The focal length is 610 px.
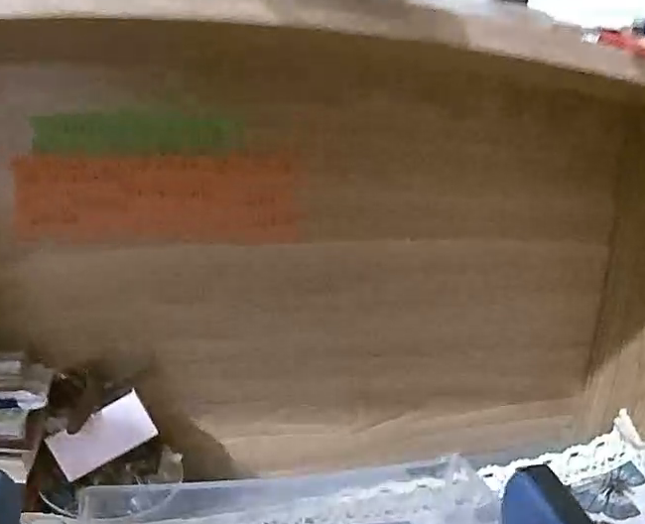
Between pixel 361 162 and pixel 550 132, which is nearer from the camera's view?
pixel 361 162

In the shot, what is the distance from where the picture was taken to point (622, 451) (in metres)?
0.504

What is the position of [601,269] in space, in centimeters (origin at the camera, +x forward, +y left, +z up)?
(56.1, -27.8, -0.4)

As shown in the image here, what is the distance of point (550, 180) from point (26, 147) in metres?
0.429

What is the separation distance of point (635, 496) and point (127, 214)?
1.596 feet

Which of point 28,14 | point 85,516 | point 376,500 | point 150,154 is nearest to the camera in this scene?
point 28,14

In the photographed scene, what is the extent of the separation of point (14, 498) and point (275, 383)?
0.394m

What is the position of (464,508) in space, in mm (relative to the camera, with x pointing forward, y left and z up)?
(400, -104, -172)

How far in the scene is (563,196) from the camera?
525 millimetres

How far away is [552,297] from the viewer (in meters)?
0.550

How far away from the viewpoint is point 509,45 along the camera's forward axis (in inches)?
9.32

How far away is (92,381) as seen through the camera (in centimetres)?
37.8

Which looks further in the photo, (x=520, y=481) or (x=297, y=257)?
(x=297, y=257)

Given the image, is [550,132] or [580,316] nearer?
[550,132]

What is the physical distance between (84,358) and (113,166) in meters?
0.146

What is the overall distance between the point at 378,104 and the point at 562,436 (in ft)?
1.299

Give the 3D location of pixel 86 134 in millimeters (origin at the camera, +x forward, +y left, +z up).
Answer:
(393, 160, 90)

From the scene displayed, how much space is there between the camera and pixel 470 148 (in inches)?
19.13

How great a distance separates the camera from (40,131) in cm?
38.1

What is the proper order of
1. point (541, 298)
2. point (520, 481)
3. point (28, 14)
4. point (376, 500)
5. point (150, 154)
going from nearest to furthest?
point (520, 481), point (28, 14), point (150, 154), point (376, 500), point (541, 298)

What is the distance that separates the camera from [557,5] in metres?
0.300

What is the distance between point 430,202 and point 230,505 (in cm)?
27.8

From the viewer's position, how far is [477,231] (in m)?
0.509
